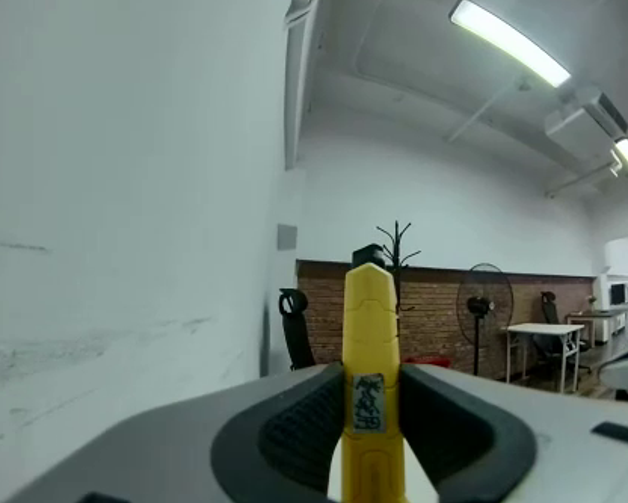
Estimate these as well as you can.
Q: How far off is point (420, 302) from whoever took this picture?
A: 2.19 m.
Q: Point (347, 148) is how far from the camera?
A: 2.28 m.
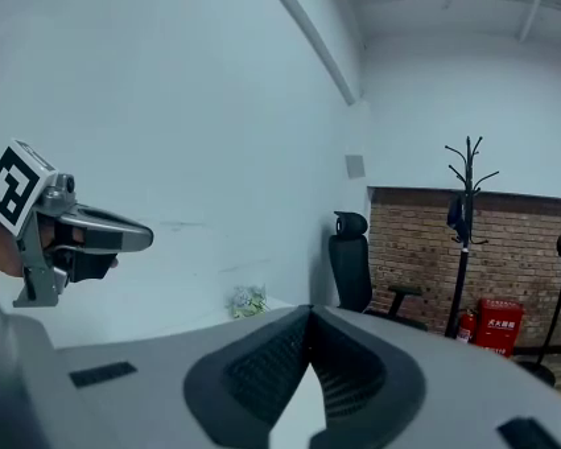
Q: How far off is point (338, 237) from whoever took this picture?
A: 1.18 m.
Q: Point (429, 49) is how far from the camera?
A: 1.22 m.
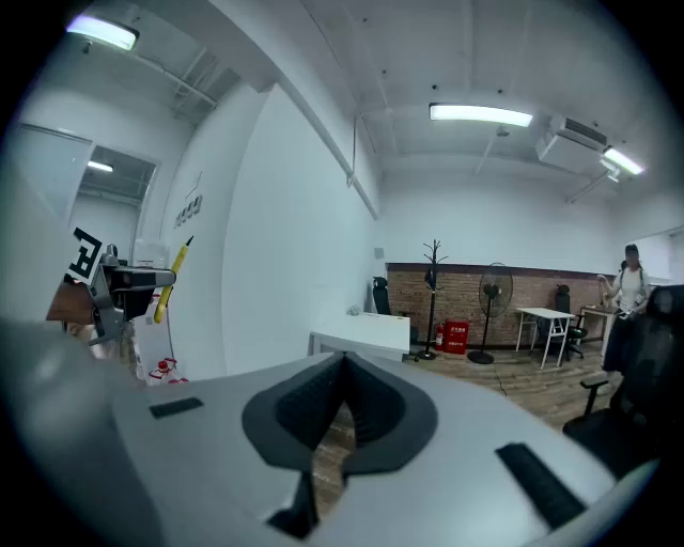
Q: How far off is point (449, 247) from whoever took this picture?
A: 2.44 m.
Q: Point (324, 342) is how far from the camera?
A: 1.01 m.
